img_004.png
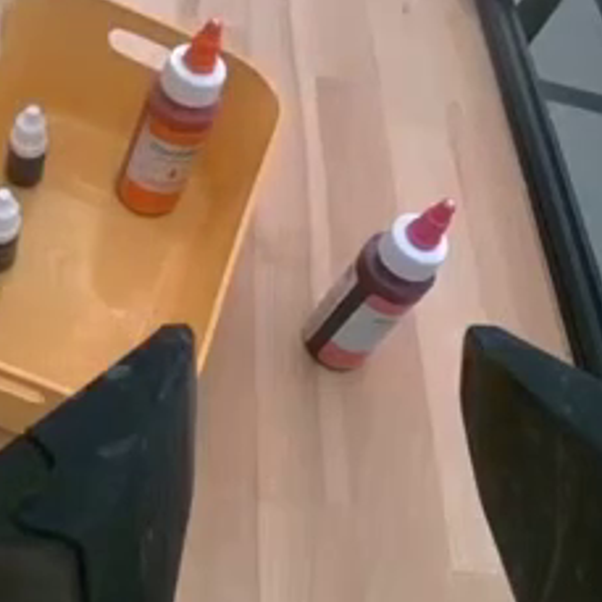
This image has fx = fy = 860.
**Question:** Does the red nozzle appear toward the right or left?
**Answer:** left

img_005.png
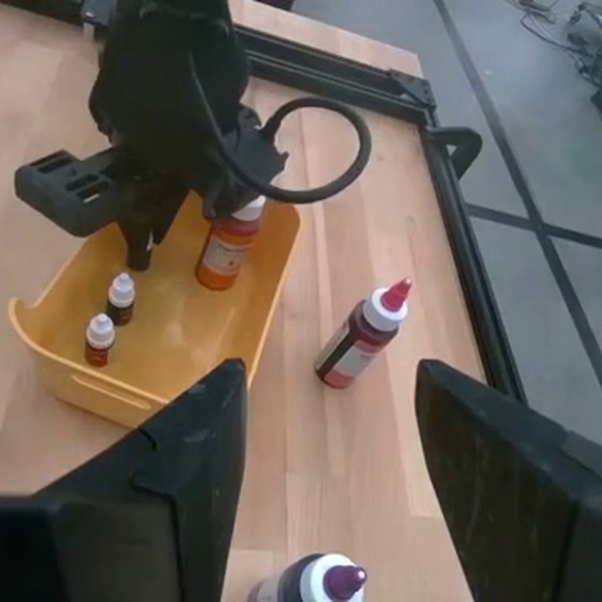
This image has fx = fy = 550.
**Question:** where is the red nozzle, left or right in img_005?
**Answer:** right

